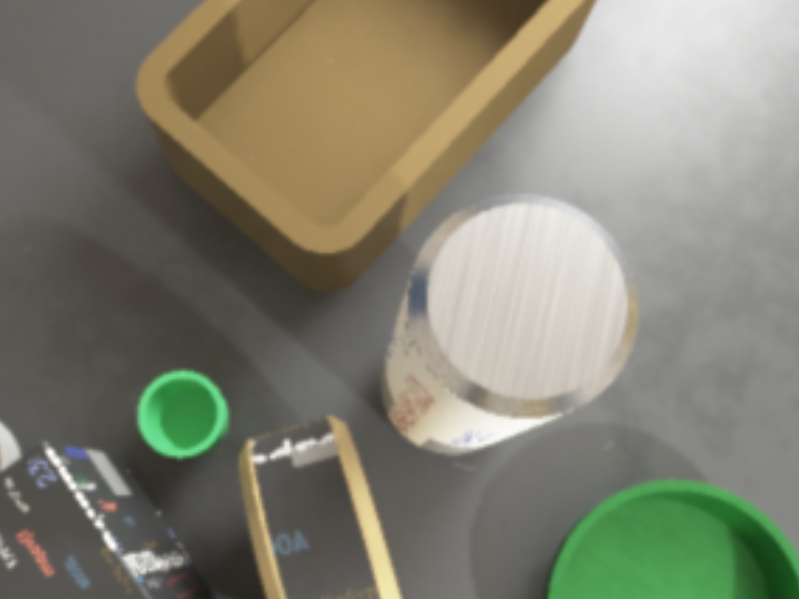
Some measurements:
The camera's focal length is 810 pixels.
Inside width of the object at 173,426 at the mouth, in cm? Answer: 2.6 centimeters
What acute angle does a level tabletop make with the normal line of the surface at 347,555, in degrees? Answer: 90 degrees
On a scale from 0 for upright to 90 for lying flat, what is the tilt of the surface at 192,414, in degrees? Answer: 90 degrees
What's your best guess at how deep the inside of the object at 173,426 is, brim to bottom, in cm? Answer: 2.0 centimeters
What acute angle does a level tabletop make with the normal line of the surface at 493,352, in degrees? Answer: 90 degrees
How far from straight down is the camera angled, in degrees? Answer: 15 degrees
